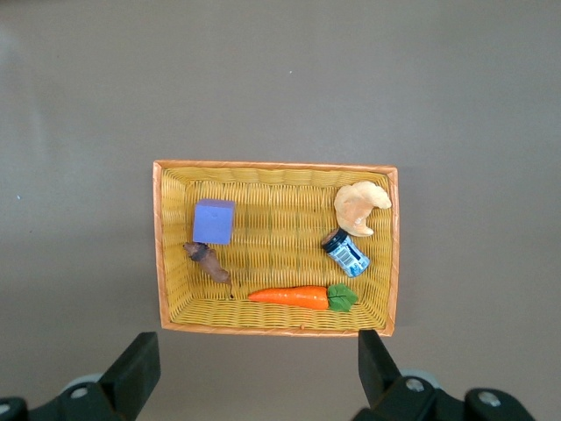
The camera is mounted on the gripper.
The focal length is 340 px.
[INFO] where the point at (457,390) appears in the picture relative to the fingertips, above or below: below
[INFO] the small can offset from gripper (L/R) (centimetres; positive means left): -11
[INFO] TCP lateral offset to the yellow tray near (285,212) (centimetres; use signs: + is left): -2
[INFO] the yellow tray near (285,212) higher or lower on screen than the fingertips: higher
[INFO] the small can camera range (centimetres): 57
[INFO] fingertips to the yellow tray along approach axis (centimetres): 45
